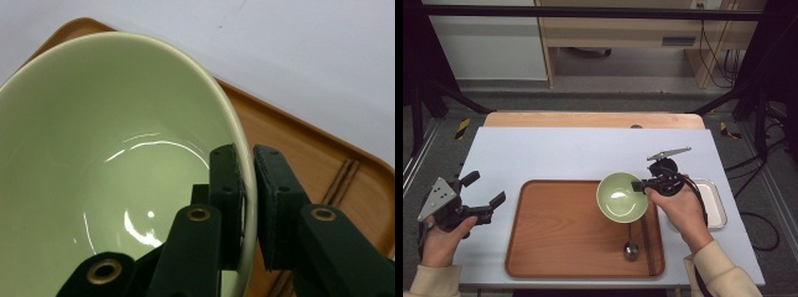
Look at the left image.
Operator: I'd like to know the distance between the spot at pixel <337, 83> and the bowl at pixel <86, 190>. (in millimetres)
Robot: Around 195mm, point to point.
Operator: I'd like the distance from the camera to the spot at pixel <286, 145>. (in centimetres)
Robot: 20.7cm or so.
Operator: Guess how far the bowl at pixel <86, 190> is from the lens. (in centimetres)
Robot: 15.5cm or so.
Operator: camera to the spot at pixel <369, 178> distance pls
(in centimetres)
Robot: Around 17.9cm.
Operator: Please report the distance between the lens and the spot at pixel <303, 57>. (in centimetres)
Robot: The camera is 23.6cm from the spot at pixel <303, 57>.
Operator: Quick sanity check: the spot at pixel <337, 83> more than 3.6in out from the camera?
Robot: yes
